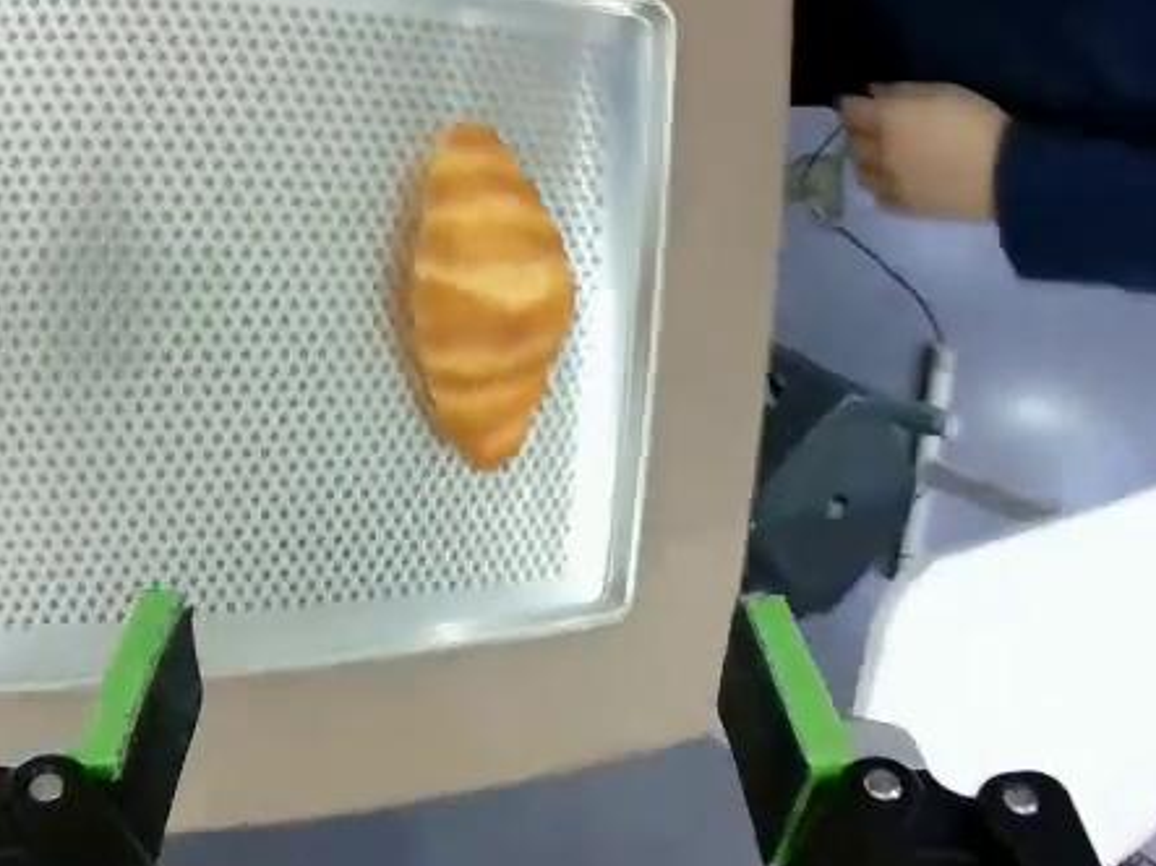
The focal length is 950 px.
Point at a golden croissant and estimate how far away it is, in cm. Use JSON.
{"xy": [489, 254], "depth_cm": 36.9}
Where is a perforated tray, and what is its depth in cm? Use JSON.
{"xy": [71, 186], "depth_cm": 34.6}
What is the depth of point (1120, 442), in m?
2.185
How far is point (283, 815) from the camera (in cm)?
43.2
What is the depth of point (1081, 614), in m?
0.696
